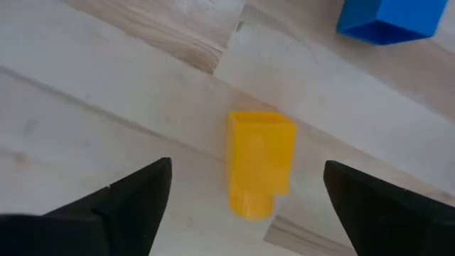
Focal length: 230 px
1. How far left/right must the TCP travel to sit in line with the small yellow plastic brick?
Roughly 0.6 cm to the right.
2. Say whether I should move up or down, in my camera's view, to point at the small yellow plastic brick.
Go up.
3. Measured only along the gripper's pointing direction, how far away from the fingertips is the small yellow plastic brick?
Still 0.9 cm.
